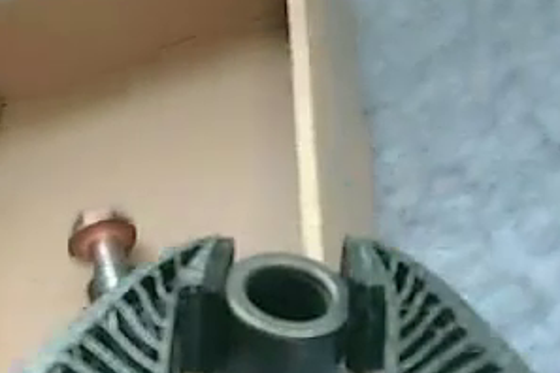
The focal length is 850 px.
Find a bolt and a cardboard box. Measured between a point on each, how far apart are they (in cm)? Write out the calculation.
Bolt: at (102, 242), depth ≈ 25.6 cm
Cardboard box: at (168, 78), depth ≈ 31.4 cm
Gap across the image ≈ 5.1 cm
Depth gap = 31.4 - 25.6 = 5.8 cm
Straight-line distance = √(gap across the image² + depth gap²) = √(5.1² + 5.8²) = 7.7 cm
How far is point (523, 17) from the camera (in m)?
0.27
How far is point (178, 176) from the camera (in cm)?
28.2
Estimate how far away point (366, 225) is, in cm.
23.1
